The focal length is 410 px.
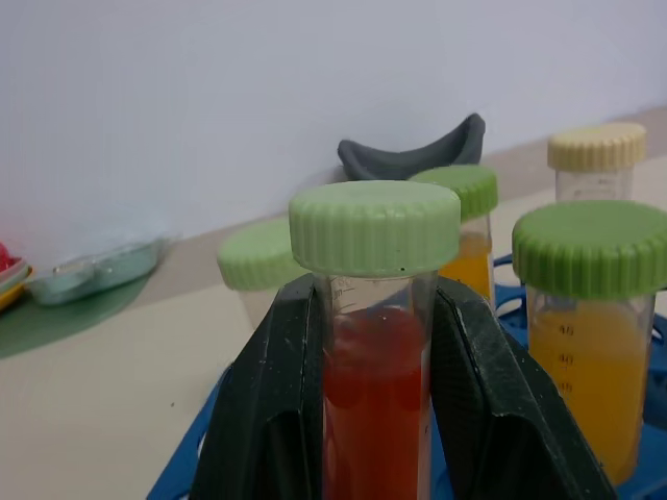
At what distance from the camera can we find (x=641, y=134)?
0.160 metres

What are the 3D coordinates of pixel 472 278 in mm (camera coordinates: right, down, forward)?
(55, 11, 165)

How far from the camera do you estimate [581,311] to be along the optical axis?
104 millimetres

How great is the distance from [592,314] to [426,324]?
2.10 inches

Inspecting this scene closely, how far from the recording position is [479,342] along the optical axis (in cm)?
6.8

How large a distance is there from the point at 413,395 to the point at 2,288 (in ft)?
1.777

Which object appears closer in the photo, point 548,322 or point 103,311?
point 548,322

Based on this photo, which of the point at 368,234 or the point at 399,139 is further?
the point at 399,139

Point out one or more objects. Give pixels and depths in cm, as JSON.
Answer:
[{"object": "red test tube", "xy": [374, 418], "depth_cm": 8.3}]

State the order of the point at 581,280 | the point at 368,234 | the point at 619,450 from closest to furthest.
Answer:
1. the point at 368,234
2. the point at 581,280
3. the point at 619,450

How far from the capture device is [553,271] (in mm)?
100

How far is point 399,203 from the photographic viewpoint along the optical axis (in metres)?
0.069

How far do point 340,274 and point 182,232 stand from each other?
546 millimetres

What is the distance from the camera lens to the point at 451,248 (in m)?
0.074

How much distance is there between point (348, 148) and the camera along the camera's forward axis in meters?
0.531

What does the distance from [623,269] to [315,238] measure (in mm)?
73

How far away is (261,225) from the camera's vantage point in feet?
0.504

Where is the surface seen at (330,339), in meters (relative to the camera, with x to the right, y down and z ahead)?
(-0.001, 0.017, 0.081)
